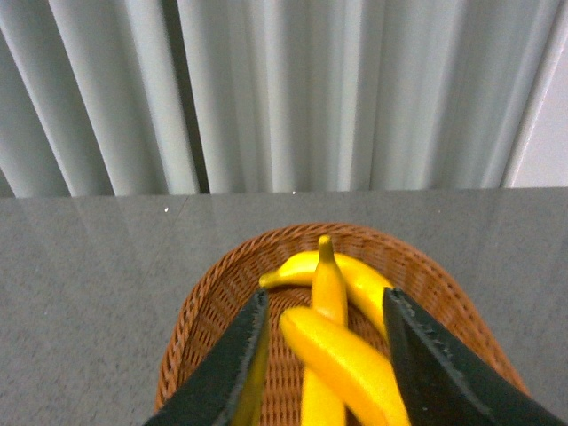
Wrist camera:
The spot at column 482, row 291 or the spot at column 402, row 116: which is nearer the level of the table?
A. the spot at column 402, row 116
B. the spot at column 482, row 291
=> B
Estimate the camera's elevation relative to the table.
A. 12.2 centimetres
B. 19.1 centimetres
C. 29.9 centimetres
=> C
